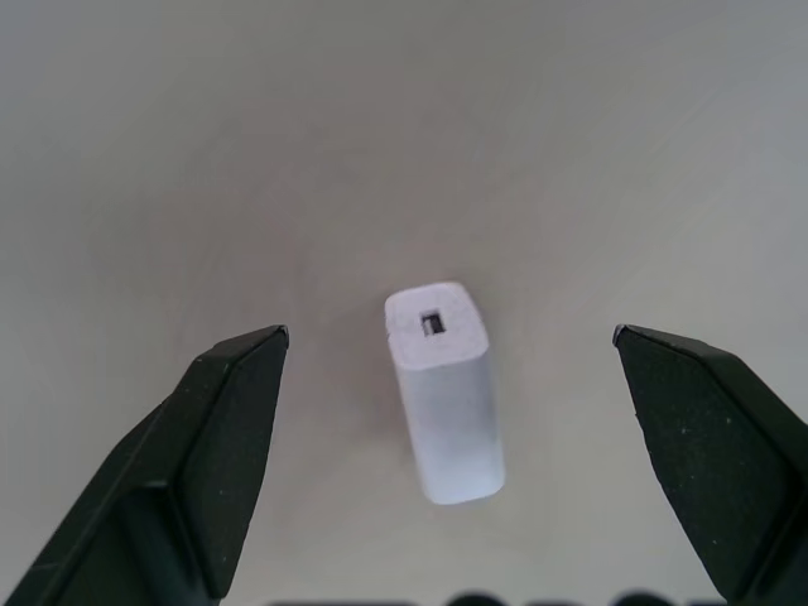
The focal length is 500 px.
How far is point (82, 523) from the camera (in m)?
0.056
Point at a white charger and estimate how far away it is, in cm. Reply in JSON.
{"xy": [443, 388], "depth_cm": 10.0}
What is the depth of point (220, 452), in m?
0.068
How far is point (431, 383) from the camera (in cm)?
9.9
